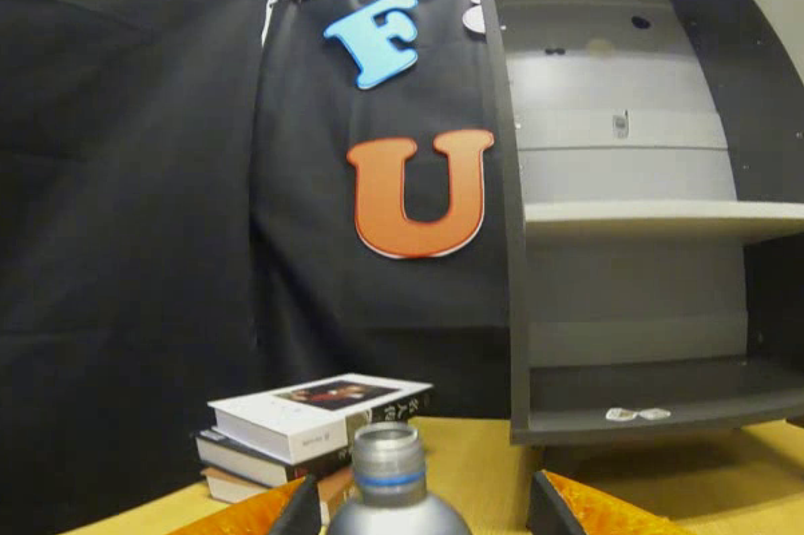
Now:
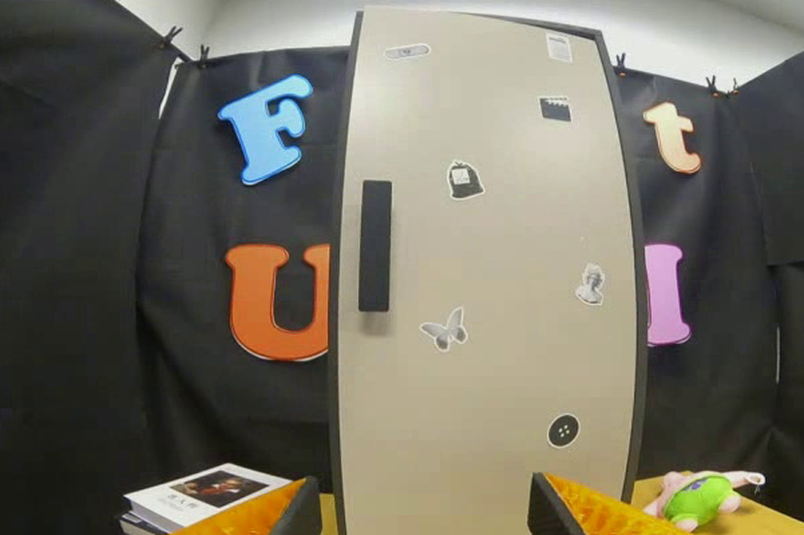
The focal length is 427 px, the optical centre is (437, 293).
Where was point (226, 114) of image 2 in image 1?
[332, 32]
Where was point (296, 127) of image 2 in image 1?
[407, 33]
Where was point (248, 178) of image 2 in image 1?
[363, 83]
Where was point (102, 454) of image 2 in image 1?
[200, 370]
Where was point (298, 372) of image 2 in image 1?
[435, 268]
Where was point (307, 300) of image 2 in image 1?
[441, 189]
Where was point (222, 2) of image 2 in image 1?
out of view
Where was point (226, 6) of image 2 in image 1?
out of view
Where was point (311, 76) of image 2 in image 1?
out of view
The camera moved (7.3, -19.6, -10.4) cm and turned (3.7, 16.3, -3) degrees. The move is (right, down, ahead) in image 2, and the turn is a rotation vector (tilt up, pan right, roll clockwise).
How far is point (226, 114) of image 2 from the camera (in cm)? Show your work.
In image 1: (332, 32)
Lens distortion: too large to triangulate
Depth ≈ 93.2 cm
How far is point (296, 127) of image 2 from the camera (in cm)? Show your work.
In image 1: (407, 33)
Lens distortion: too large to triangulate
Depth ≈ 95.1 cm
